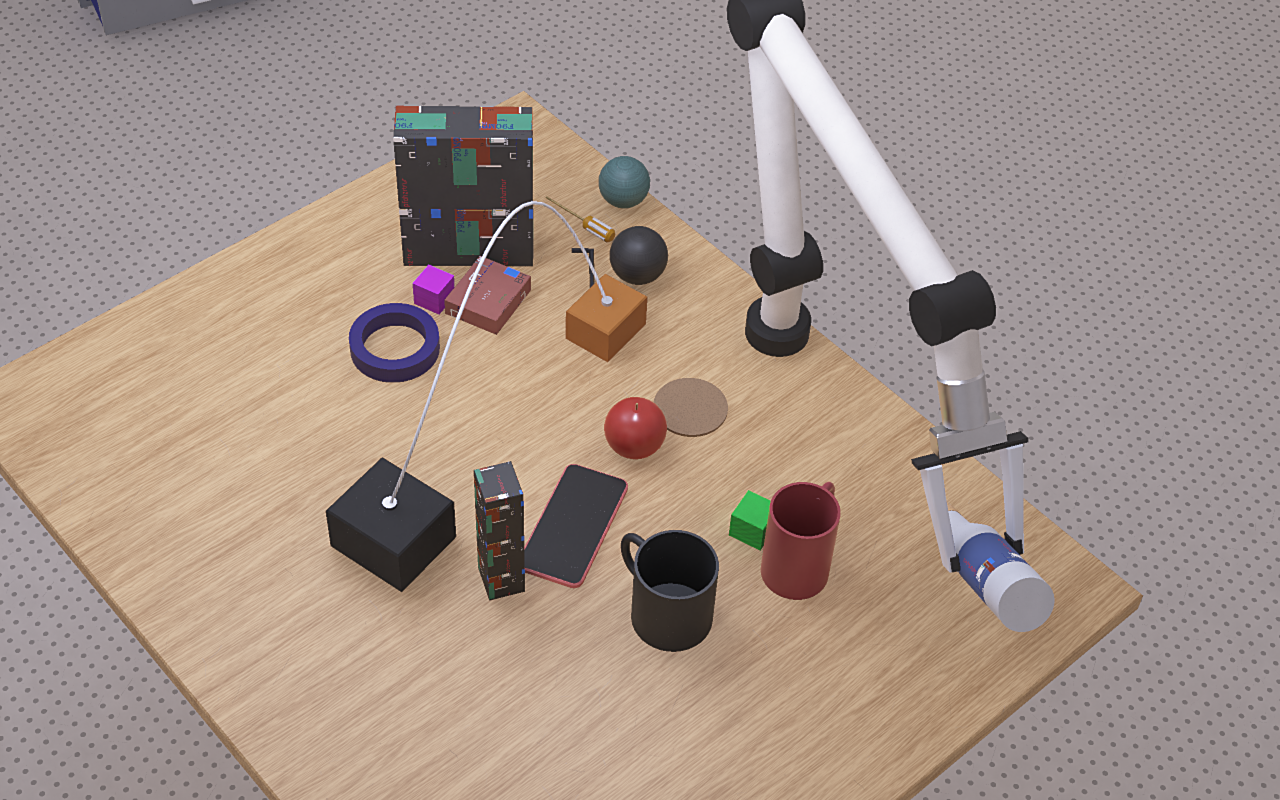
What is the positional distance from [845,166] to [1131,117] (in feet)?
6.421

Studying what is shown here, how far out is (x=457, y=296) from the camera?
231.5cm

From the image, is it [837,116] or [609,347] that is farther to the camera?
[609,347]

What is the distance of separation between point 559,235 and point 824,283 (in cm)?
109.6

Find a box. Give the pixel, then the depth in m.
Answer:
(464,184), 2.279 m

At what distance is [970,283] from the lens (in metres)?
1.903

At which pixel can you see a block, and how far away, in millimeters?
(750, 520), 2095 millimeters

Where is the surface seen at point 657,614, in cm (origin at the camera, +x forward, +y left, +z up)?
(198.3, -1.8, -22.2)

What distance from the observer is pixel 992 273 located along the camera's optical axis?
11.368 feet

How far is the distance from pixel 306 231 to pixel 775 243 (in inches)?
24.27

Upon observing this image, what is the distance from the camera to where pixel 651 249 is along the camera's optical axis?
7.628 ft

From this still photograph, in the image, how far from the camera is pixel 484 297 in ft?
7.598

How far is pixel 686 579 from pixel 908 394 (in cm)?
128.4

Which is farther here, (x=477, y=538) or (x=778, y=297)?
(x=778, y=297)

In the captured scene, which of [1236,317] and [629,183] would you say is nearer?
[629,183]

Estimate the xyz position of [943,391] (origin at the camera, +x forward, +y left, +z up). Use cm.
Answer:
(194.0, -30.8, 0.9)

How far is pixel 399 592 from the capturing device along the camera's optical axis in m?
2.065

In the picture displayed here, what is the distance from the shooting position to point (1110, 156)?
12.078 ft

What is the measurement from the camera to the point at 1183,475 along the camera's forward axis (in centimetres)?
317.7
